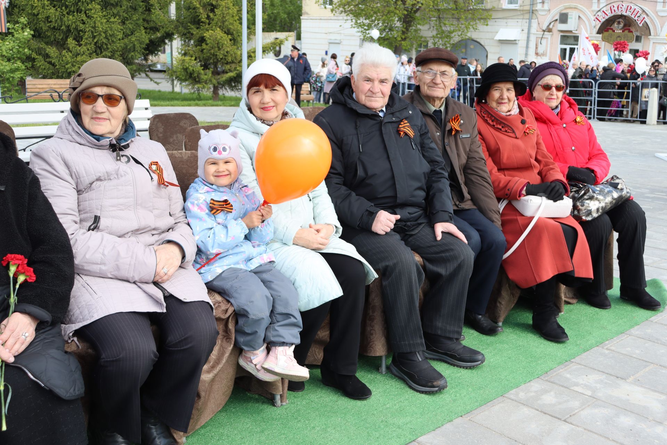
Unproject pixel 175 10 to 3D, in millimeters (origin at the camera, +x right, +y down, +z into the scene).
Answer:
(-5275, -7102, 21391)

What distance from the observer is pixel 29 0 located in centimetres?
1922

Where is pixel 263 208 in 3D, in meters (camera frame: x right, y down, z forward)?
(-0.34, -0.07, 3.12)

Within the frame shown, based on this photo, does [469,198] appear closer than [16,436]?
No

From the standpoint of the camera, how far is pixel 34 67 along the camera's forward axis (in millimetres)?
20359

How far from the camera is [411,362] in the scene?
3.52m

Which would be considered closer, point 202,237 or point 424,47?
point 202,237

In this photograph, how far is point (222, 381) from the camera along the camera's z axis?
3033 mm

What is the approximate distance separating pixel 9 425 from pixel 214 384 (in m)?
0.97

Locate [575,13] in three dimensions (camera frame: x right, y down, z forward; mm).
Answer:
(13238, -11448, 35000)

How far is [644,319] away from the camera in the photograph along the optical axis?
15.2 feet

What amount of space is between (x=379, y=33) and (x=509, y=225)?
105ft

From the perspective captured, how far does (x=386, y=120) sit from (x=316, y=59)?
39526 millimetres

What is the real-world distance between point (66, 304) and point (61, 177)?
595 mm

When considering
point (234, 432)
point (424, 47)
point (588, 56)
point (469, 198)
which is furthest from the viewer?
point (424, 47)

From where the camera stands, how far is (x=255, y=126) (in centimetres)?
347

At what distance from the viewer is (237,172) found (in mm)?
3201

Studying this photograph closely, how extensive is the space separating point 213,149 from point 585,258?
2.67m

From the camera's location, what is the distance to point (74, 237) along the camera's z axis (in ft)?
8.82

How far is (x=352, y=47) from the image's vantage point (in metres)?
40.8

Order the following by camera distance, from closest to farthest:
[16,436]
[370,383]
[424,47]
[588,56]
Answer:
1. [16,436]
2. [370,383]
3. [588,56]
4. [424,47]

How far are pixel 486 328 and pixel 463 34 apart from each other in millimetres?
33362
